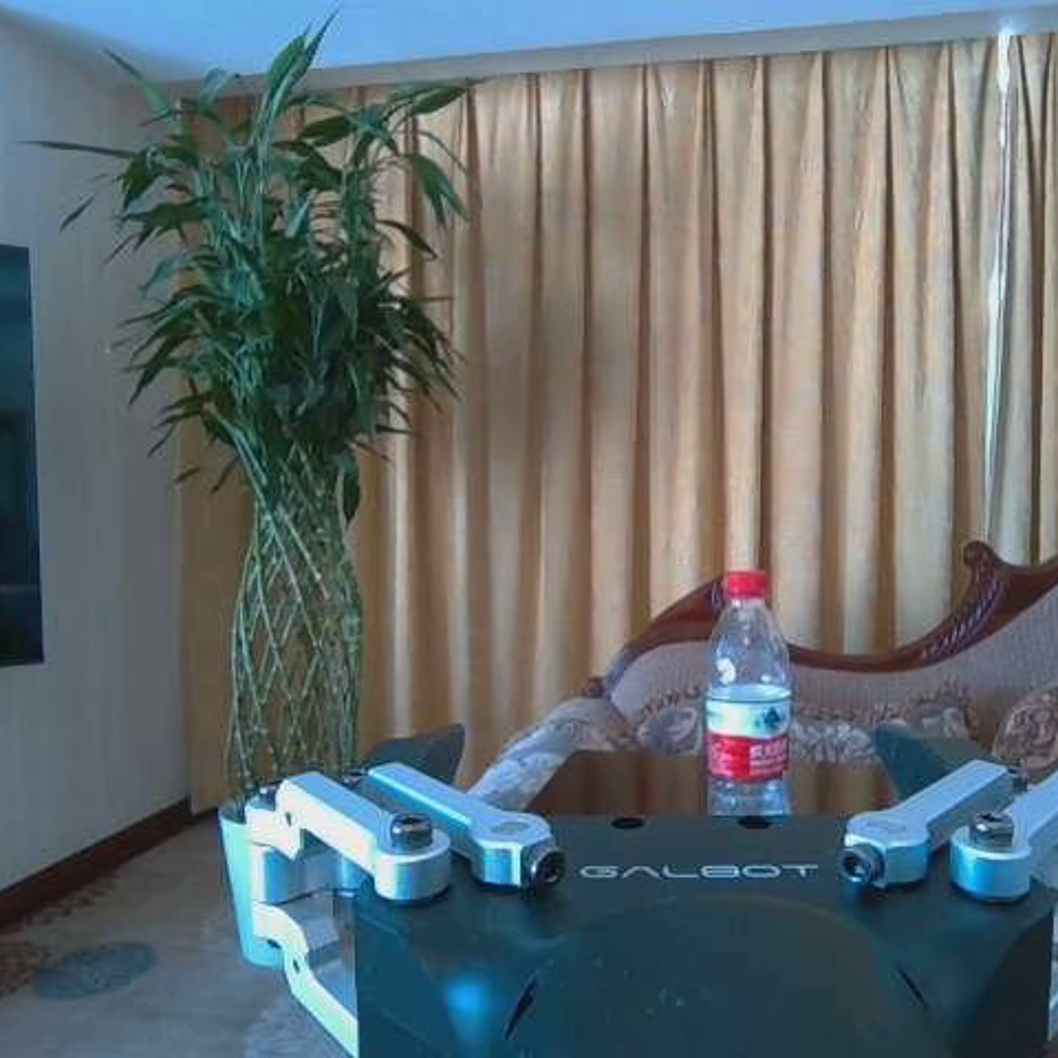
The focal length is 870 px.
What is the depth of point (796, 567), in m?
2.517
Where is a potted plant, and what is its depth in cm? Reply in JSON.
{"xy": [303, 347], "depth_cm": 193.6}
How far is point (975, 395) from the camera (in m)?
2.421
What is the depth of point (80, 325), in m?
2.401
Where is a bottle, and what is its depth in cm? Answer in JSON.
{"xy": [748, 688], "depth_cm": 61.2}
